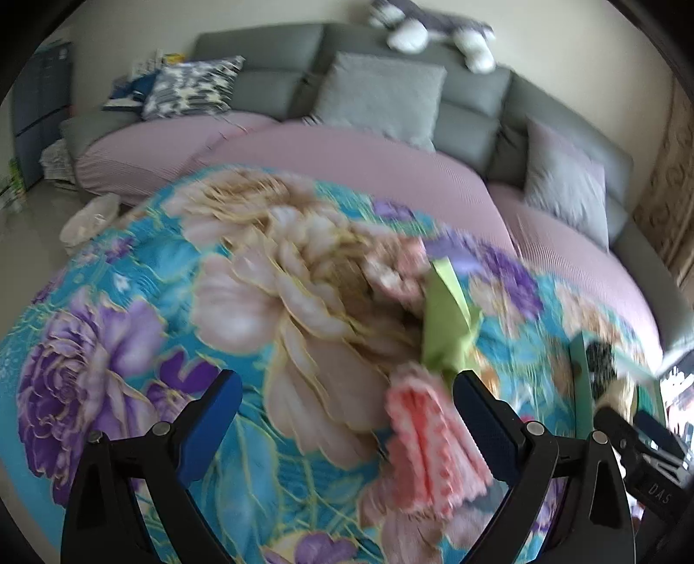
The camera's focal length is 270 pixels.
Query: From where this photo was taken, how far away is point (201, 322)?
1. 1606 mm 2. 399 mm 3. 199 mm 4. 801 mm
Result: 3.
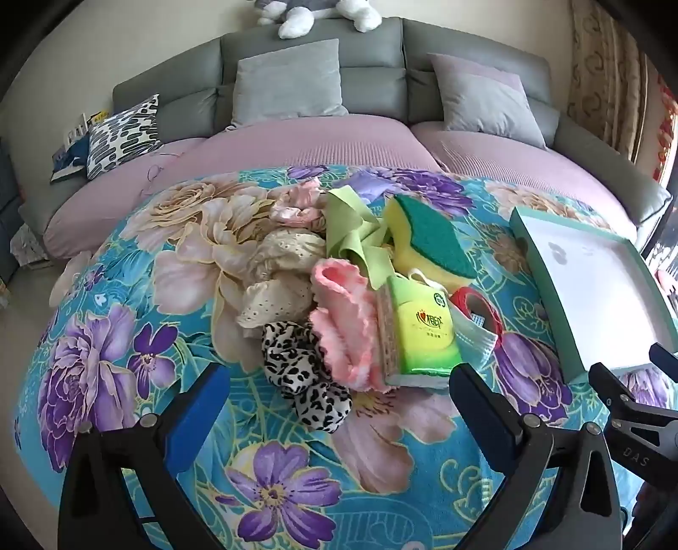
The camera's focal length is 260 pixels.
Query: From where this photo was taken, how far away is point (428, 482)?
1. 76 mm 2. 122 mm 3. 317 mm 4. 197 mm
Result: 2.
